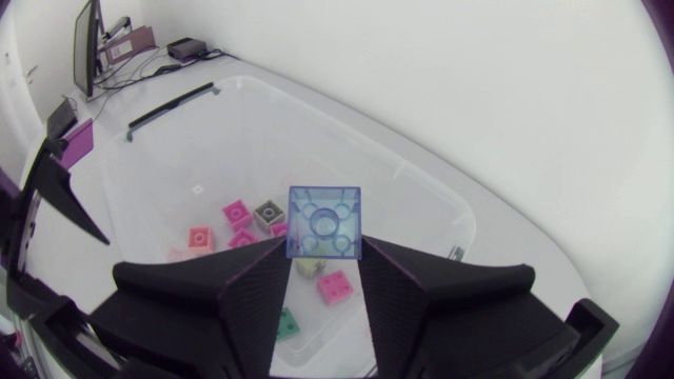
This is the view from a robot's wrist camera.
The container at (421, 179) is how far from the camera, in centimeters?
=> 16.4 centimetres
Check whether the distance from the camera to the spot at pixel (175, 257) is below 50 centimetres. (yes/no)
=> yes
Which is the more faraway one, the spot at pixel (384, 305) or the spot at pixel (362, 118)?
=> the spot at pixel (362, 118)
Where along the depth axis is the spot at pixel (403, 316), counting from the camera, in centimeters?
=> 5.0 centimetres
What's the z-distance of the spot at pixel (409, 66) from the camera, in centimeters?
=> 40.1 centimetres
